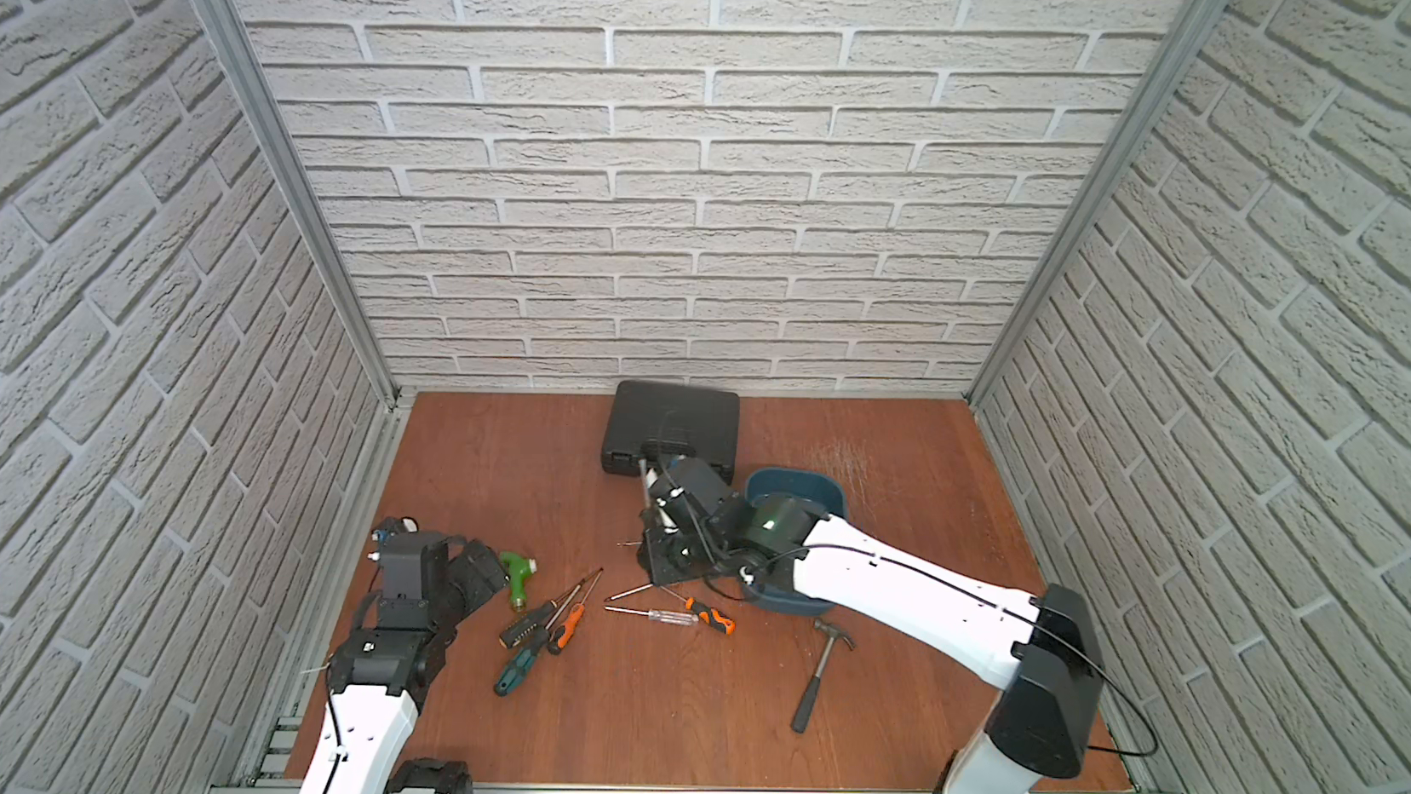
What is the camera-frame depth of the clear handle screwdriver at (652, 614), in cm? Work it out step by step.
True span ≈ 14.3 cm
Edge pixels: (605, 607), (698, 622)
Span in the image = √((698 - 605)² + (622 - 607)²) = 94 px
Focal length ≈ 620 px
Distance = focal length × true span / span in the image = 620 × 14.3 / 94 = 94.3 cm
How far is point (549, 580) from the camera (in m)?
0.967
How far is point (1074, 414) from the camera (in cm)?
98.9
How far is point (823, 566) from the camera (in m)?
0.521
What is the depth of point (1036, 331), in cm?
108.9
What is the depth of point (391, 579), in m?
0.589
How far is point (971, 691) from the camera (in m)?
0.870
